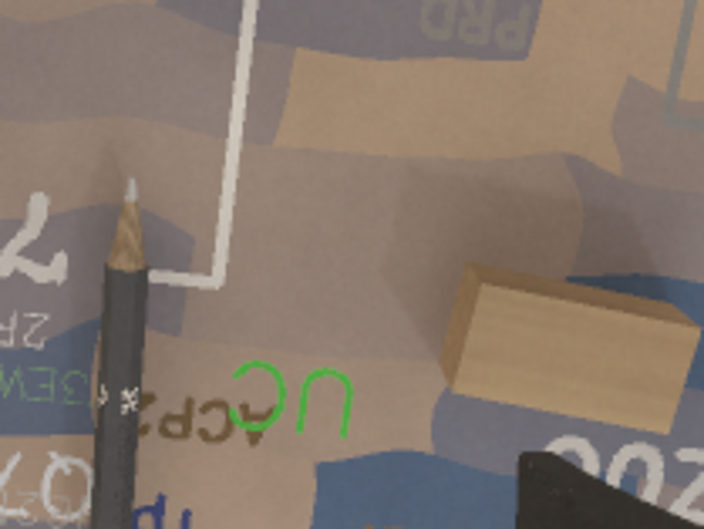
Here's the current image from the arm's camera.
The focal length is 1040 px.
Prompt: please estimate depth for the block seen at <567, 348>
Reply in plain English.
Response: That's 8.9 inches.

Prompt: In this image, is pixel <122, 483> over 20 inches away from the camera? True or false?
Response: false

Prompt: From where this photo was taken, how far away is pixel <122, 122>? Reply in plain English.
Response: 8.6 inches, roughly.

